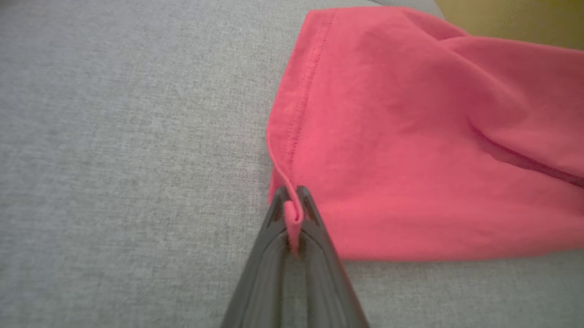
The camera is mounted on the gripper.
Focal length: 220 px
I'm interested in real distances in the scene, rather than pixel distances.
Straight-line distance, pixel (121, 158) to pixel (525, 253): 224 millimeters.
The estimated depth of pixel (178, 141) from the camera is 106 millimeters.
As for pixel (536, 135) and pixel (219, 267), the farther away is pixel (536, 135).
As far as I can tell, pixel (311, 56) is 139 millimeters from the camera.
Pixel (311, 56) and pixel (536, 135) are 163 millimeters apart.
Between pixel (219, 267) and pixel (178, 141), the distance is 61 millimeters.
Pixel (121, 158) lies at roughly 95 millimeters from the camera.
Pixel (106, 11) appears at a camera distance of 137 millimeters.
